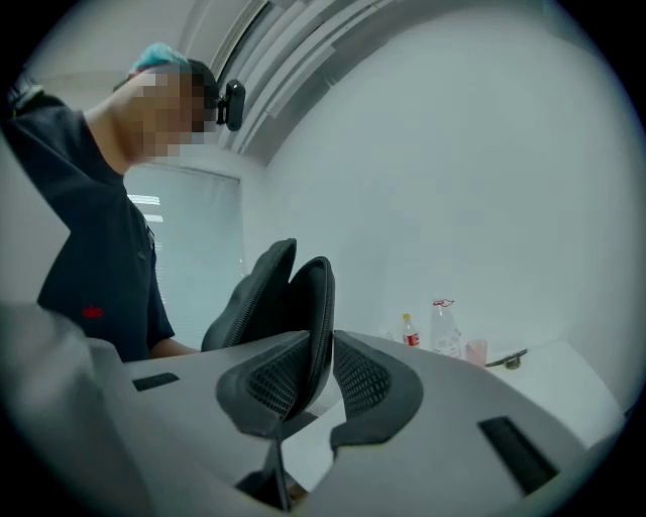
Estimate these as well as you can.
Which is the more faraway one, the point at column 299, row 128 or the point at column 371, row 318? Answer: point at column 299, row 128
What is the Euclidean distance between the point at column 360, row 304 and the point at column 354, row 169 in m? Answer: 0.733
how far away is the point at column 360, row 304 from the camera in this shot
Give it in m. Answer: 0.735
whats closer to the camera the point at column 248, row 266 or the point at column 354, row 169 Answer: point at column 354, row 169
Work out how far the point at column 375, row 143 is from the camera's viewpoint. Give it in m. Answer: 0.675
